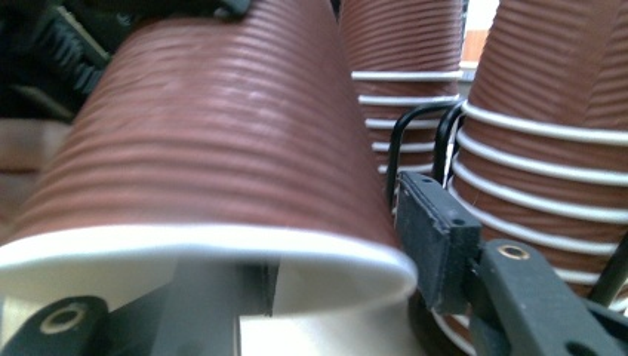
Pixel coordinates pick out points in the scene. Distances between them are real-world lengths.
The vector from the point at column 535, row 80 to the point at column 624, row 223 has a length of 6.1 cm.
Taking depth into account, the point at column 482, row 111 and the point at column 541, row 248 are 6.1 cm apart.
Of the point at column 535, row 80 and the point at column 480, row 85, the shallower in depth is the point at column 535, row 80.
